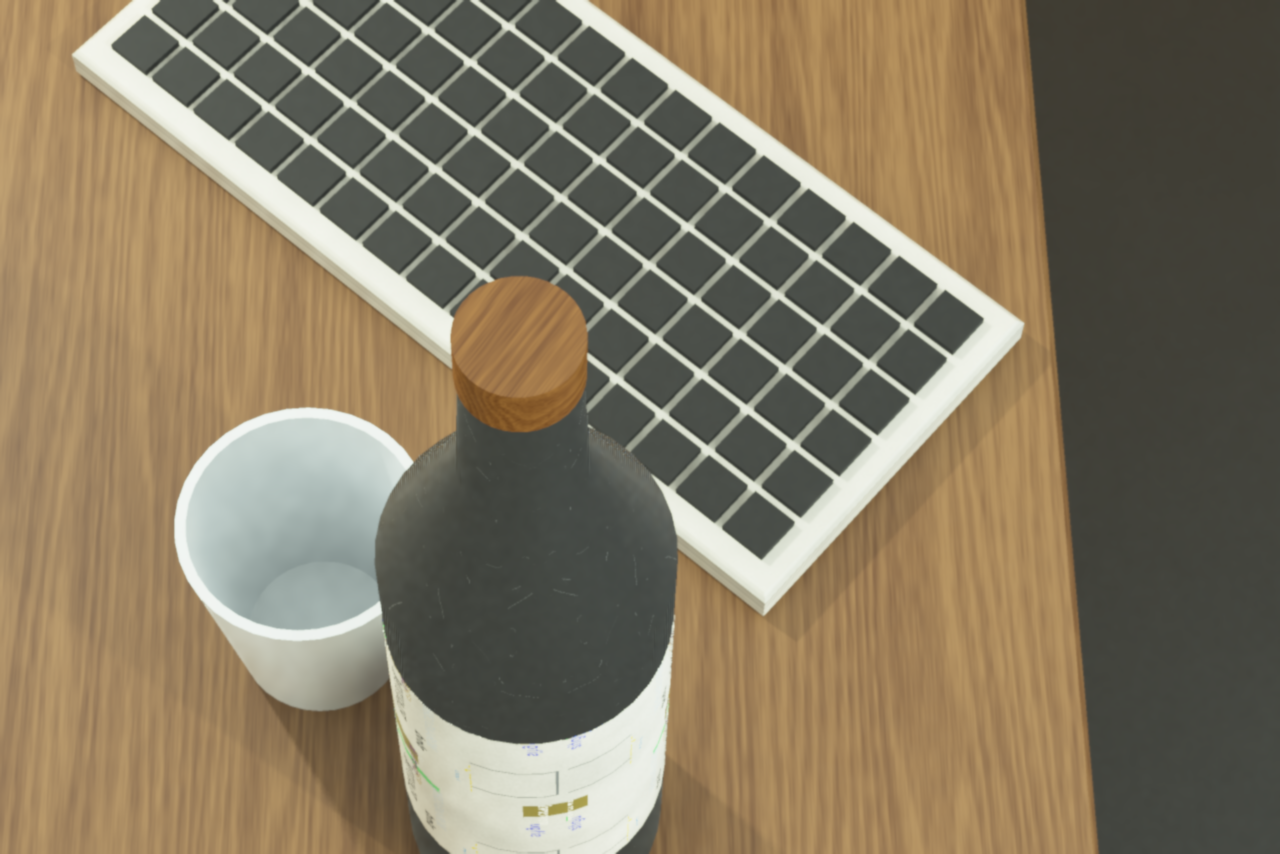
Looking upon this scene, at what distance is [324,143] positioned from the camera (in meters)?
1.053

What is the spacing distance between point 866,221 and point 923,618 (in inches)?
5.33

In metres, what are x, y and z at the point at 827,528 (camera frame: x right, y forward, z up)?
(0.058, 0.999, -0.032)

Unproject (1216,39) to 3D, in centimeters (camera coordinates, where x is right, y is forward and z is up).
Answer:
(37.8, 211.2, 25.4)

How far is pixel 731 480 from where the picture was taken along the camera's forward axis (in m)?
1.002

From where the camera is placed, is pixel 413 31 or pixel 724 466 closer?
pixel 724 466

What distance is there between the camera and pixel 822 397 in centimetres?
101.8

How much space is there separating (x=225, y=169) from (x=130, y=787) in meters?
0.210

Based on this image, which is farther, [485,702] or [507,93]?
[507,93]

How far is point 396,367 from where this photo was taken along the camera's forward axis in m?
1.036

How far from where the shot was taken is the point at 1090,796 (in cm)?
97.7

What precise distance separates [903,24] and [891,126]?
0.041 m

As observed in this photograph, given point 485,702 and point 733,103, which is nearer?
point 485,702

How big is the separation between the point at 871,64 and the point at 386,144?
168 mm

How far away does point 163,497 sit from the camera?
101.5 cm

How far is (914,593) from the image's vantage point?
100.4 cm

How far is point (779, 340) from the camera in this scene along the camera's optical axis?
1.024 meters

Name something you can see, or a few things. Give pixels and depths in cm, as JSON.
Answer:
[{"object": "bottle", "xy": [528, 601], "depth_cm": 76.9}, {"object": "cup", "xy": [294, 550], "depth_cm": 99.3}]
